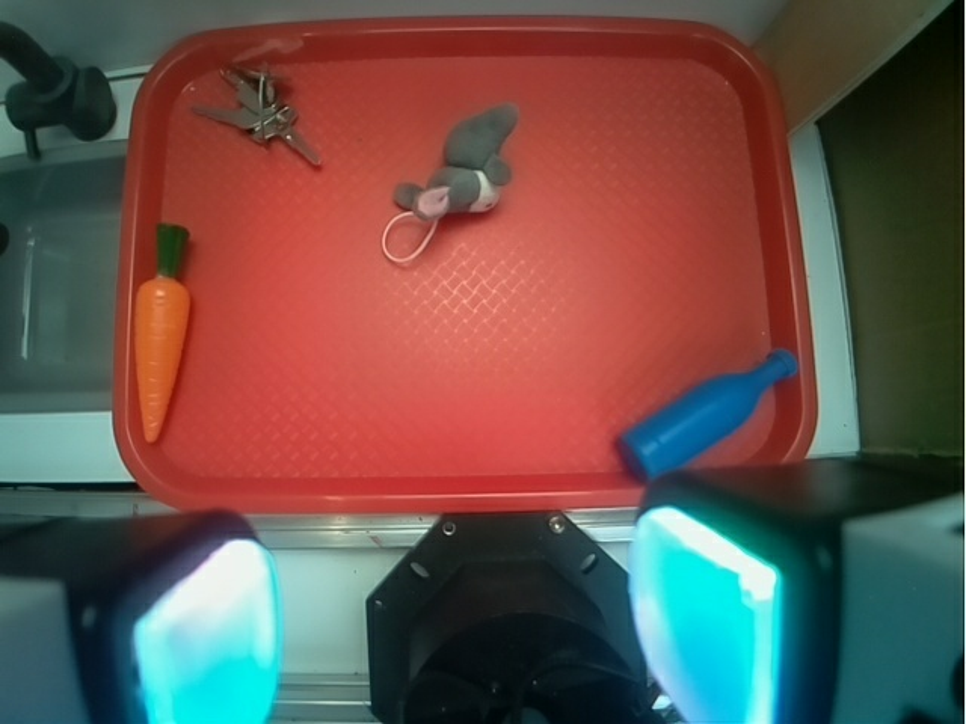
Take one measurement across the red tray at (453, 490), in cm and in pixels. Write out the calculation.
Real span ≈ 41.8 cm
Edges: (119, 270), (800, 262)
Span in the image = √((800 − 119)² + (270 − 262)²) = 681 px
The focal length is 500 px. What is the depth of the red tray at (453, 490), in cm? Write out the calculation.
Depth = focal length × real span ÷ span in the image = 500 × 41.8 ÷ 681 = 30.7 cm
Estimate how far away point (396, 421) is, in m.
0.30
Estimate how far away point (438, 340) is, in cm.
30.5
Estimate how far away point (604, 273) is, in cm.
31.1
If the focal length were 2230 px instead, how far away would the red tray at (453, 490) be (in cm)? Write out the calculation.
Depth = focal length × real span ÷ span in the image = 2230 × 41.8 ÷ 681 = 136.9 cm
